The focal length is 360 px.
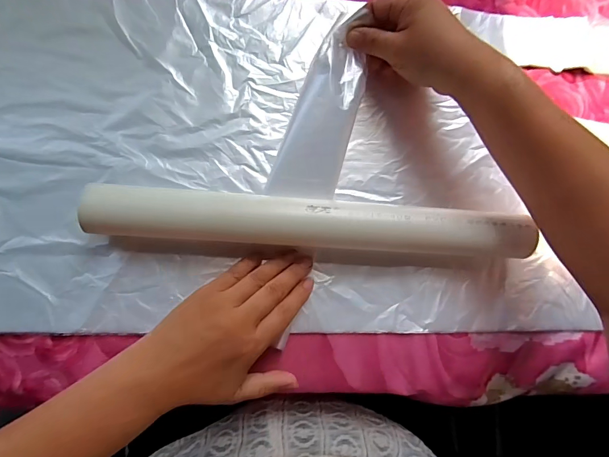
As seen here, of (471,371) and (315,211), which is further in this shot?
(471,371)

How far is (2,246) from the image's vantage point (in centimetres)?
28.5

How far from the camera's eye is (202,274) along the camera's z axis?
0.302 meters

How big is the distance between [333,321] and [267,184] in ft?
0.434

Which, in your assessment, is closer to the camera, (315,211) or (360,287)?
(315,211)

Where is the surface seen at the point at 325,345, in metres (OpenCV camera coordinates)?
(0.018, 0.101, 0.310)

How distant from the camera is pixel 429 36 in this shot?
268mm

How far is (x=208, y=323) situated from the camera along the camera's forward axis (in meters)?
0.257

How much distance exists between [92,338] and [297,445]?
0.195 m

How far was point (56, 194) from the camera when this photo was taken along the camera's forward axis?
0.293 metres

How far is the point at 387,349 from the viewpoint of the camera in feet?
1.030

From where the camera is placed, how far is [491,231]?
28.9 centimetres

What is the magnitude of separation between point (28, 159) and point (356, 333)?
1.013ft

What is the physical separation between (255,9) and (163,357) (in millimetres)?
303

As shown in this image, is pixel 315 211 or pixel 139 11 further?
pixel 139 11

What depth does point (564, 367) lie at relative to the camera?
32.9 cm

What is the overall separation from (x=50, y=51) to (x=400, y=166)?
12.49 inches

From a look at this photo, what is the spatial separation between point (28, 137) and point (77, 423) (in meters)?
0.224

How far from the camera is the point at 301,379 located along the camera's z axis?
12.06 inches

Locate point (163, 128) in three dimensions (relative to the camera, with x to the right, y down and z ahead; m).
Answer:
(-0.121, -0.086, 0.306)

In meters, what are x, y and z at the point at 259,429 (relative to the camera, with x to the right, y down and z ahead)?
(-0.041, 0.182, 0.328)
